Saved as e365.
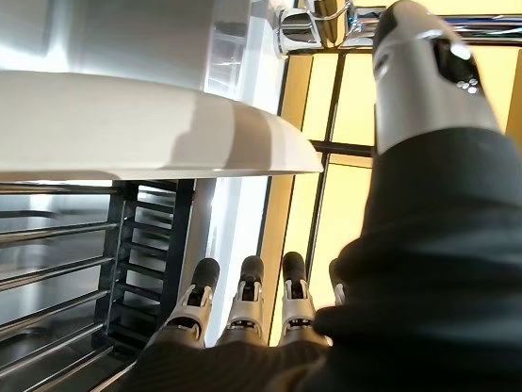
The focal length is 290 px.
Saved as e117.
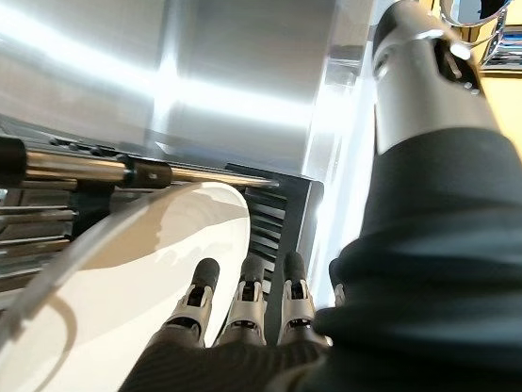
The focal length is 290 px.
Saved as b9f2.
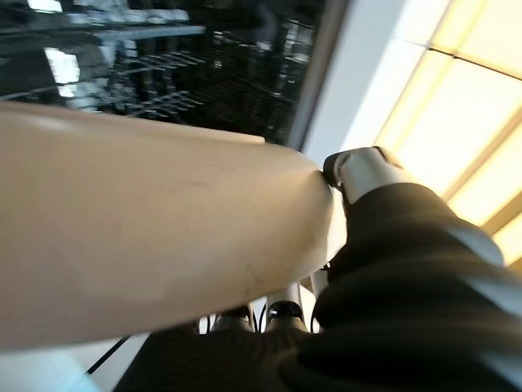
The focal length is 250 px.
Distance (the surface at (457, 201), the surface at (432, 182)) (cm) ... 10
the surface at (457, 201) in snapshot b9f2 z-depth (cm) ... 84
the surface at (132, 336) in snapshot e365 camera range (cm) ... 28
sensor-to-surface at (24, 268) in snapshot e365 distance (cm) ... 23
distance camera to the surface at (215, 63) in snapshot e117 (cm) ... 31
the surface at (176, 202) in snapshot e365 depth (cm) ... 27
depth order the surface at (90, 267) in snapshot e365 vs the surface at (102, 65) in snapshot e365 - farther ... surface at (102, 65) in snapshot e365
